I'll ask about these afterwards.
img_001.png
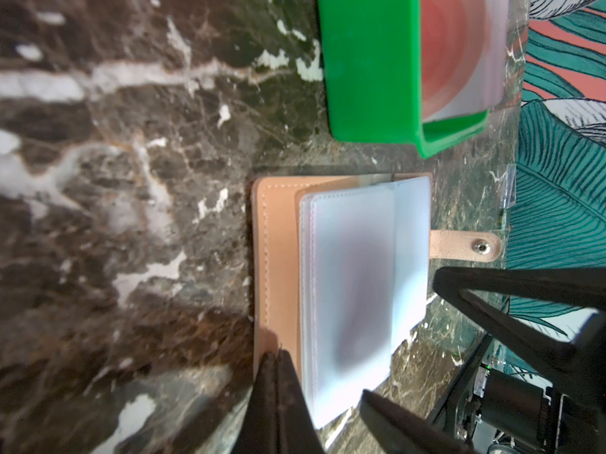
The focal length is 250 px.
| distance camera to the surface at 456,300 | 5.5 inches |
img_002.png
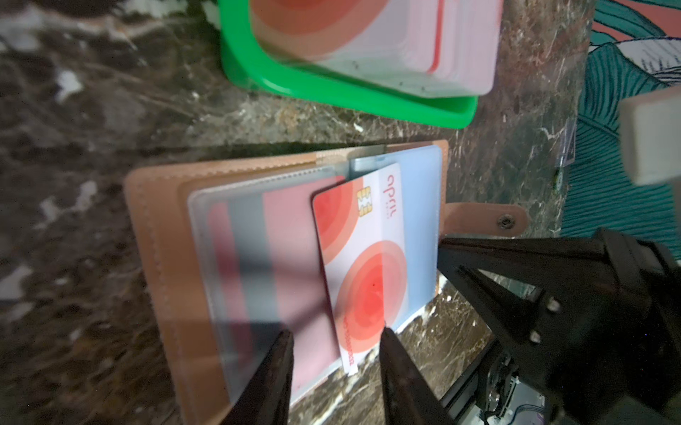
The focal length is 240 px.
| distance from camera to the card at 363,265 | 4.4 inches |
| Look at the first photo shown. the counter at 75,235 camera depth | 2.0 inches |
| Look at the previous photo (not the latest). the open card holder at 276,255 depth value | 3.5 inches |
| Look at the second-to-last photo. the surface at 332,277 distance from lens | 4.1 inches |
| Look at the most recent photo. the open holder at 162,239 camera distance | 2.6 inches |
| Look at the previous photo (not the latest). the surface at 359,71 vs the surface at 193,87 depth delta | 1.0 inches |
